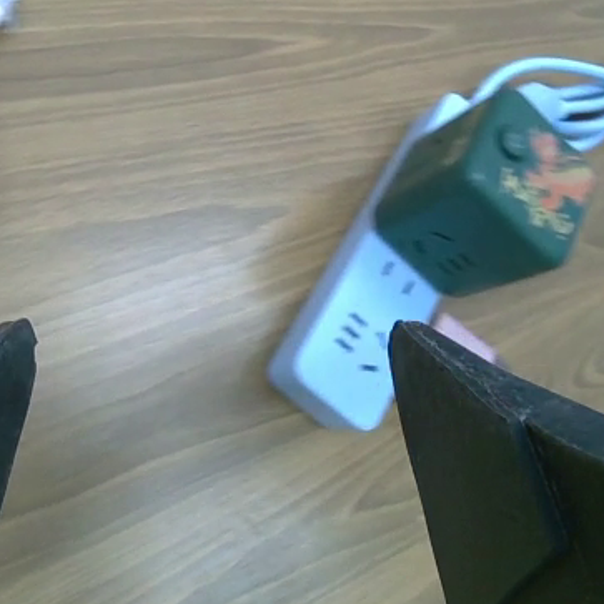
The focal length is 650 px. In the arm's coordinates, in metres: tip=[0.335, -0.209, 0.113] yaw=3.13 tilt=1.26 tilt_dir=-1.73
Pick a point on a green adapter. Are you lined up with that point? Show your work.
Green adapter: at (483, 207)
Spot straight below the gripper: (102, 389)
Error right in the picture ~ 0.110 m
Error up in the picture ~ 0.059 m
Picture right, in the arm's axes = (cos(yaw), sin(yaw)) = (cos(3.13), sin(3.13)) = (-1.000, 0.012)
Picture up, in the arm's axes = (-sin(yaw), cos(yaw)) = (-0.012, -1.000)
Move = error right * picture right + error up * picture up = 0.110 * (-1.000, 0.012) + 0.059 * (-0.012, -1.000) = (-0.111, -0.058) m
Target = tip + move = (0.335, -0.209) + (-0.111, -0.058) = (0.224, -0.267) m
Length of the move = sqrt((-0.111)**2 + (-0.058)**2) = 0.125 m
Lined up (within 0.02 m)? 0.125 >= 0.02, so no
